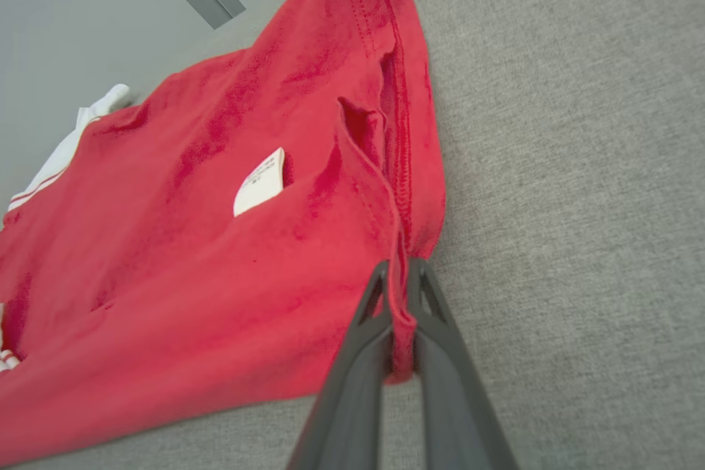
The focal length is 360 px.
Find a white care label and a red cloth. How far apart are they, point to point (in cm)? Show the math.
White care label: pixel (262, 185), depth ≈ 16.0 cm
Red cloth: pixel (178, 313), depth ≈ 14.4 cm
Difference in the image plane ≈ 6.1 cm
Depth difference = 16.0 - 14.4 = 1.6 cm
Total distance = sqrt(difference in the image plane^2 + depth difference^2) = sqrt(6.1^2 + 1.6^2) = 6.3 cm
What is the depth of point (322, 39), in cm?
18.7
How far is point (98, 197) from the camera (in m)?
0.25
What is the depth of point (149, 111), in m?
0.26
